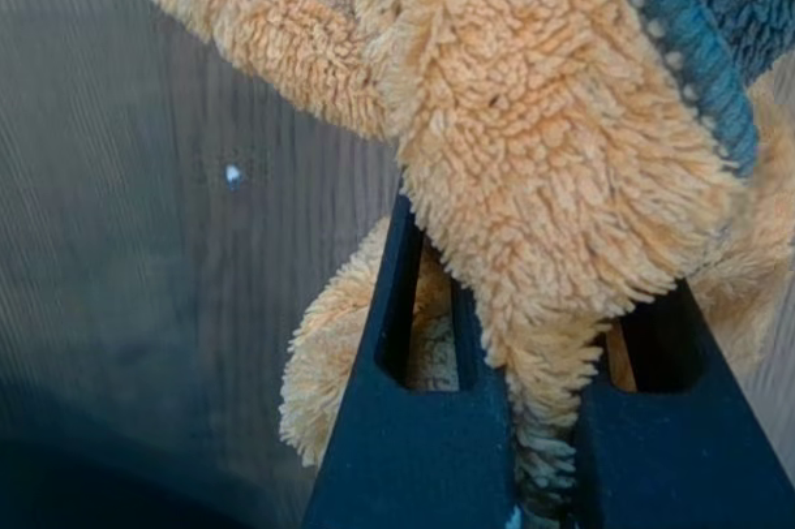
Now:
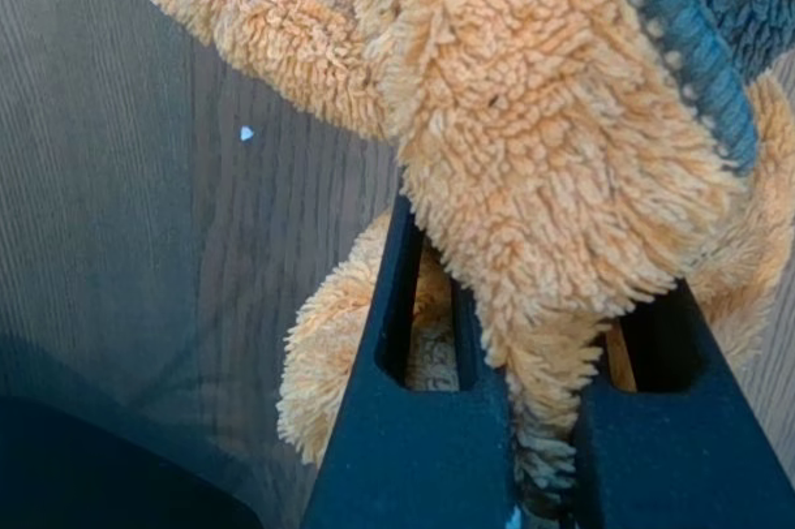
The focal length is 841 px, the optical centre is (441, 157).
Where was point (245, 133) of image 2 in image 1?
[231, 173]
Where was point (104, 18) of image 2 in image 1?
[79, 69]
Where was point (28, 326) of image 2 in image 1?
[30, 369]
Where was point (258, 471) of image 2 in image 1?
[270, 492]
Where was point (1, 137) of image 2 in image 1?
out of view
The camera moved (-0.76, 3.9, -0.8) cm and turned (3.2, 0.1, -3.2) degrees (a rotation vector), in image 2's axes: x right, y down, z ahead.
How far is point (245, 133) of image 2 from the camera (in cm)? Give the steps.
In image 1: (231, 173)
Lens distortion: small
With the camera's turn undone = (231, 173) rotated by (-3.2, -0.1, 3.2) degrees = (227, 208)
Parallax in y = 208 - 133 = 75 px
Pixels from centre = 208 - 157 = 51 px
Depth = (focal length · move down - pixels from centre · move ahead) / parallax = (841 · 3.9 - 51 · (-0.8)) / 75 = (3279.9 - (-40.8)) / 75 = 3320.7 / 75 = 44.3 cm
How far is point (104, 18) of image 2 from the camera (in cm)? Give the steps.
In image 1: (79, 69)
Lens distortion: small
With the camera's turn undone = (79, 69) rotated by (-3.2, -0.1, 3.2) degrees = (83, 96)
Parallax in y = 96 - 18 = 78 px
Pixels from centre = 96 - 157 = -61 px
Depth = (focal length · move down - pixels from centre · move ahead) / parallax = (841 · 3.9 - (-61) · (-0.8)) / 78 = (3279.9 - 48.8) / 78 = 3231.1 / 78 = 41.4 cm
